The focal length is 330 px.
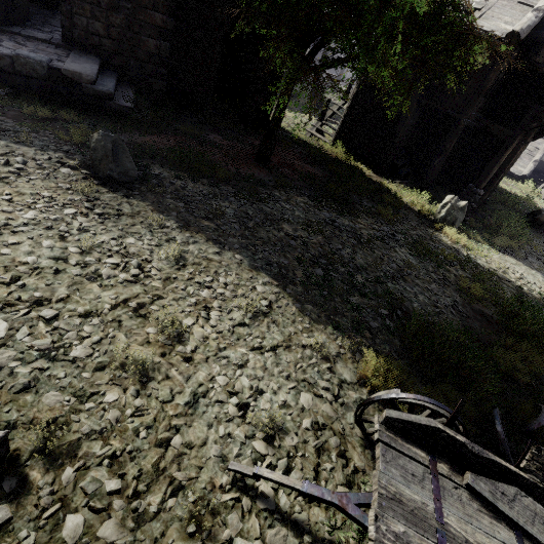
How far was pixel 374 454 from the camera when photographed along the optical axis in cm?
416

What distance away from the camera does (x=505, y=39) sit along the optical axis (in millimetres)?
11263

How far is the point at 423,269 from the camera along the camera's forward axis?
9.27 m

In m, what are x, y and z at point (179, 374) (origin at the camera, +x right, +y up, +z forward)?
(-1.12, -1.23, 4.12)

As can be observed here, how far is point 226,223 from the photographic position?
742cm

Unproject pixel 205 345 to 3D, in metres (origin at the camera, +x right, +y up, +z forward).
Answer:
(-0.89, -0.99, 4.59)

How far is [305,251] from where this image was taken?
7.65 meters

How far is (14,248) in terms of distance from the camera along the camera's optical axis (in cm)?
479

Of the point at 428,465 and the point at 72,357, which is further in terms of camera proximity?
the point at 72,357

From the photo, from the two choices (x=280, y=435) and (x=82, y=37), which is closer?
(x=280, y=435)

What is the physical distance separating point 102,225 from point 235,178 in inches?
180

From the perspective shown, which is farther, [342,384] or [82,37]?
[82,37]

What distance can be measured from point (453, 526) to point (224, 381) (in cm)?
268

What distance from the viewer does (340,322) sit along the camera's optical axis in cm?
604

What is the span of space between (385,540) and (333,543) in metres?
0.90

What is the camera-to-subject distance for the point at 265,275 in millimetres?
6366

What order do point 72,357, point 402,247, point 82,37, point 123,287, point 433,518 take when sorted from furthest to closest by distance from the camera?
point 82,37, point 402,247, point 123,287, point 72,357, point 433,518

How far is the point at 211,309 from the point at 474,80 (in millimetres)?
14582

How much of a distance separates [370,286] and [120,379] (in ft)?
17.8

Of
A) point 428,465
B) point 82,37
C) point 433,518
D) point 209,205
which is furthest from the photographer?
point 82,37

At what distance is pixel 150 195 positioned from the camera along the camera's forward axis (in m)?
7.25

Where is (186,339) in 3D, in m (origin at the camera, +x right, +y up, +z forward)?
(-1.15, -0.89, 4.54)

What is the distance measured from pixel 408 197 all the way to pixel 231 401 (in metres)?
12.5
